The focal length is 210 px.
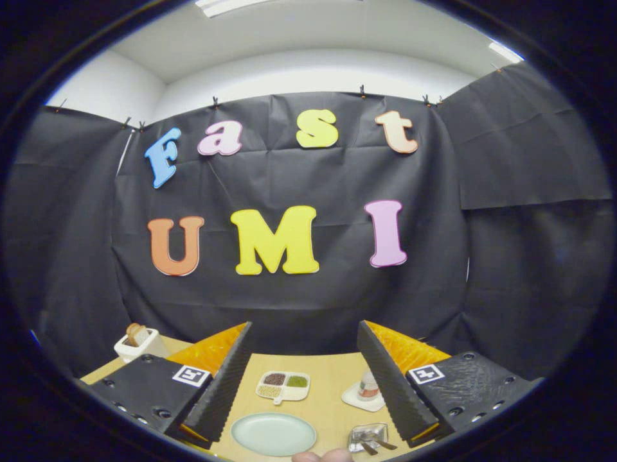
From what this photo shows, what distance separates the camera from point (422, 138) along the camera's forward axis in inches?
32.57

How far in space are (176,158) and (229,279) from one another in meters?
0.723

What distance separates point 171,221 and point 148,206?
7.74 inches

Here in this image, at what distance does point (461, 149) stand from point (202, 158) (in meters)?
1.273

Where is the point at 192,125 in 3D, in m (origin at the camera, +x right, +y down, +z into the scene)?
(-0.612, -0.641, 0.820)

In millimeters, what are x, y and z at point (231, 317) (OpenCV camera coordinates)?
(-333, 422, 769)

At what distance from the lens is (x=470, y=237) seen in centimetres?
77.0

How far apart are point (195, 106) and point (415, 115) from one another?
1.232 meters

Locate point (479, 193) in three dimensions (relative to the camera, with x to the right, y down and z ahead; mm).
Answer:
(788, -204, 691)

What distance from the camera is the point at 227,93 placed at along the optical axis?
840 millimetres

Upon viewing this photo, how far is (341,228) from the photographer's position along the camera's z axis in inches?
32.38

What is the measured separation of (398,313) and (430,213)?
54.4cm

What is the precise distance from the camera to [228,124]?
2.721ft

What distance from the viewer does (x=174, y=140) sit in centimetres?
81.7

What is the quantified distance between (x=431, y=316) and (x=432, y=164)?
2.773ft

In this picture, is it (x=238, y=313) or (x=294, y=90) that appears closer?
(x=238, y=313)

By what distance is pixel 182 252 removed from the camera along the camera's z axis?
2.594 ft

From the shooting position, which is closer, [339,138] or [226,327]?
[226,327]

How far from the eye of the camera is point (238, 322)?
0.767 metres

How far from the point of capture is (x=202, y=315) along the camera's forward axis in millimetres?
763

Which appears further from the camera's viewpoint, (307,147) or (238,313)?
(307,147)
